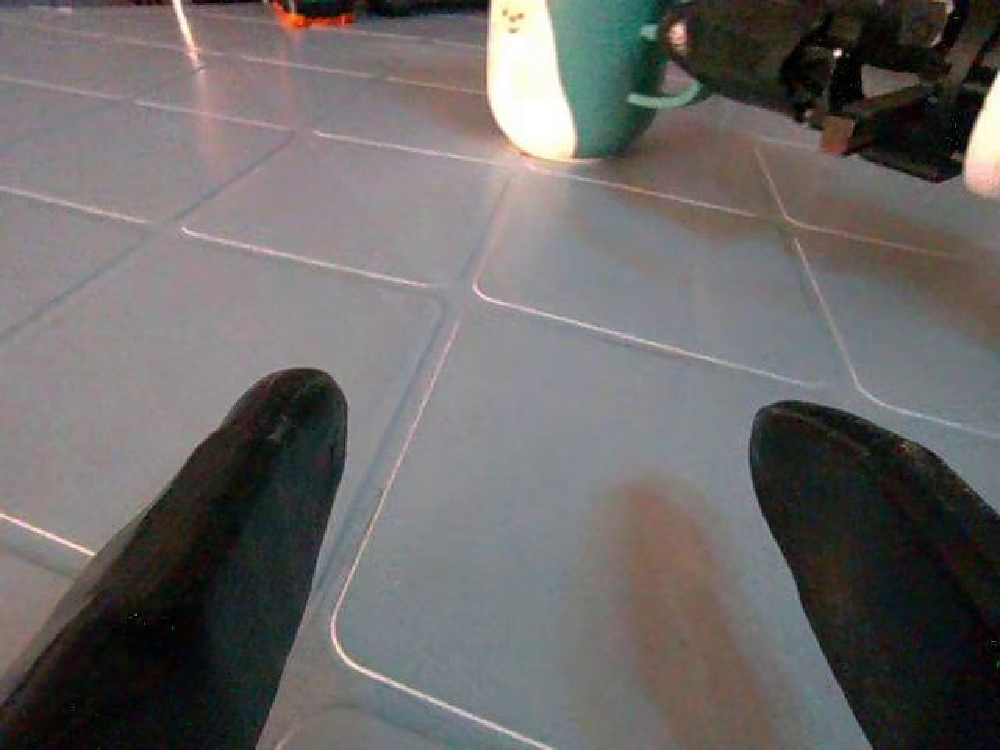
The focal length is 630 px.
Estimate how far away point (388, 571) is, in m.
0.109
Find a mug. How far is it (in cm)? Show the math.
Pixel: (571, 78)
Edges: (488, 80), (661, 80)
Size in pixels = 661 - 488 = 173 px
Real size ≈ 7.0 cm
Depth = focal length · real size / size in pixels = 630 · 7.0 / 173 = 25.5 cm
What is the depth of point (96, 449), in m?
0.127
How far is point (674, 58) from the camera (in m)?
0.209
